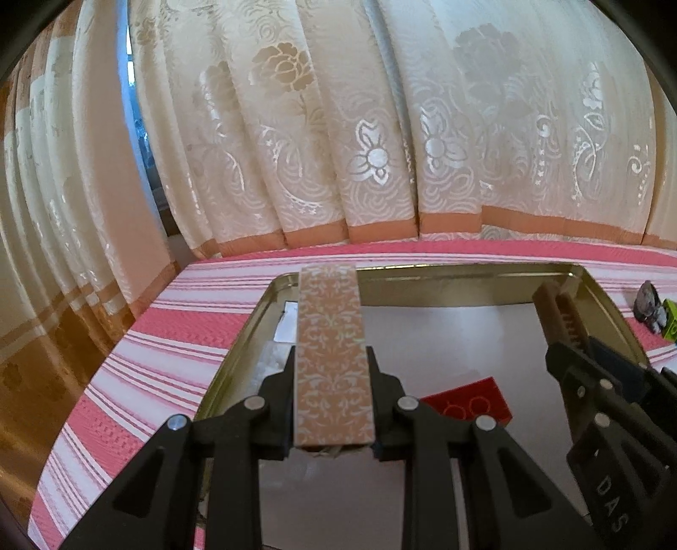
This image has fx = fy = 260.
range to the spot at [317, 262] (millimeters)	336
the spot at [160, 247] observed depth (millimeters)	371
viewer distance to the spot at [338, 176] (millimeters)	301
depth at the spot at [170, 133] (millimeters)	284
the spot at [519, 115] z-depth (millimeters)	199
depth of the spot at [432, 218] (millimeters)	311
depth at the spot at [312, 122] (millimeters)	270
